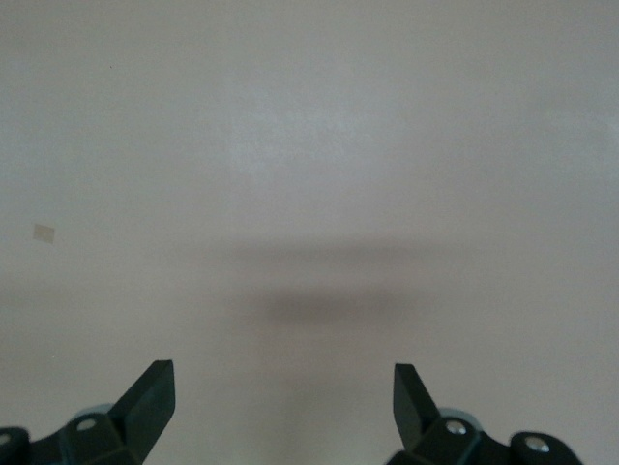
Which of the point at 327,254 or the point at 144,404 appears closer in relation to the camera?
the point at 144,404

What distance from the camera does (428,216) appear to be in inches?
21.48

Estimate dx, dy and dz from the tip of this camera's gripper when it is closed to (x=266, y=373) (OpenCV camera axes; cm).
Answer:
(-6.0, 15.6, 41.5)

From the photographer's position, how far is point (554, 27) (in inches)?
20.06

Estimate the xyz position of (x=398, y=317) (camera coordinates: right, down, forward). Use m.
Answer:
(0.132, 0.126, 0.566)

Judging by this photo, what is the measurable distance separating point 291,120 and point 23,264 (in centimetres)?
45.5

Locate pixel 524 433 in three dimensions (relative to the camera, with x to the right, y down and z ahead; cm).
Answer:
(5.7, 5.3, 9.9)

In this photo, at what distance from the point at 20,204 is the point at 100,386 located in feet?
0.98

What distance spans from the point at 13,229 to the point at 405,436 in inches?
25.20

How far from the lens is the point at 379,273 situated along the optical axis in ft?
1.83

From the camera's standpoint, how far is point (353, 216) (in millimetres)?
546

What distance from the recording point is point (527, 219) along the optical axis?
546 millimetres

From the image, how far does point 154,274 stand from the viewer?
55.8 centimetres

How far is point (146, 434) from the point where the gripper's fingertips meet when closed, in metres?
0.06

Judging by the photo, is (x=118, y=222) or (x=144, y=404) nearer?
(x=144, y=404)

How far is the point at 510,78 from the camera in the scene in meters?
0.52

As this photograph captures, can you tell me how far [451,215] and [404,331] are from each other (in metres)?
0.19

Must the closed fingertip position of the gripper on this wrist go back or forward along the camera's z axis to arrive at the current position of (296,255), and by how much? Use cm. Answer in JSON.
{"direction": "forward", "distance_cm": 38.9}

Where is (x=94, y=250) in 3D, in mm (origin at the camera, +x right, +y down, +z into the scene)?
(-324, 24, 554)

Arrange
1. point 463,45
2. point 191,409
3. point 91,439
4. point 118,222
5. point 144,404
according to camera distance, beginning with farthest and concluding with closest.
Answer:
point 191,409, point 118,222, point 463,45, point 144,404, point 91,439

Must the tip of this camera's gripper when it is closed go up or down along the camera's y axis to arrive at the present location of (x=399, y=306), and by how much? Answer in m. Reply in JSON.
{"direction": "down", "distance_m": 0.050}

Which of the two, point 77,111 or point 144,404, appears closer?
point 144,404

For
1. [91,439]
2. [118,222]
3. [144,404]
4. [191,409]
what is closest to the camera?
[91,439]

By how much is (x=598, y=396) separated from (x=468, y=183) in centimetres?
39.8

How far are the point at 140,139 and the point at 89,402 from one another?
41.9 centimetres

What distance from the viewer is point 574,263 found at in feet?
1.82

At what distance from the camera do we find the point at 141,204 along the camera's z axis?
0.54m
